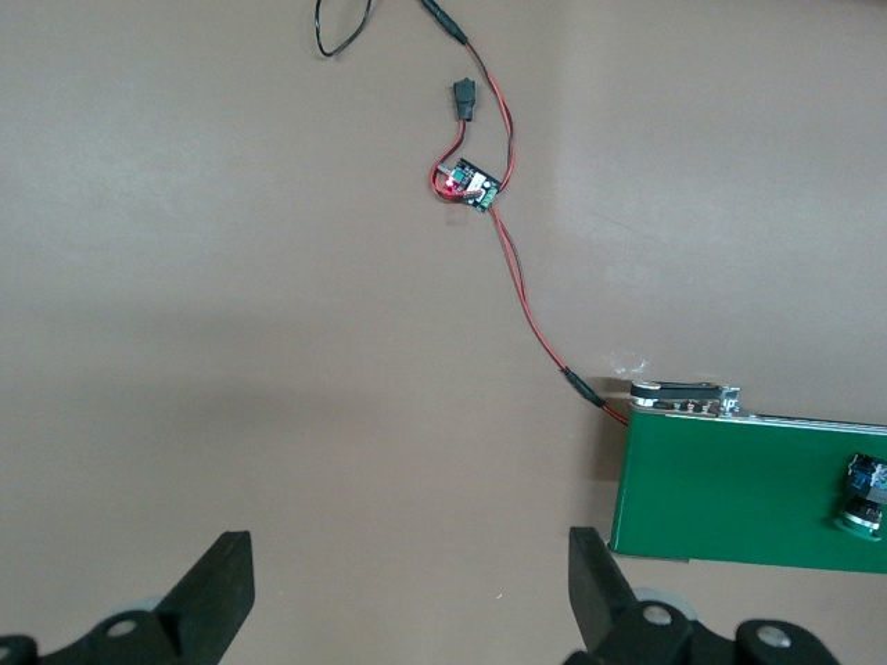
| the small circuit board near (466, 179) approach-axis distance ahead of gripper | 15.5 inches |
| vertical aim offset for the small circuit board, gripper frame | up by 7.4 inches |
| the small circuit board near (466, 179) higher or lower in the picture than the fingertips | higher |
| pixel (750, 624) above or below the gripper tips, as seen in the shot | below |
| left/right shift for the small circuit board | right by 1.1 inches |
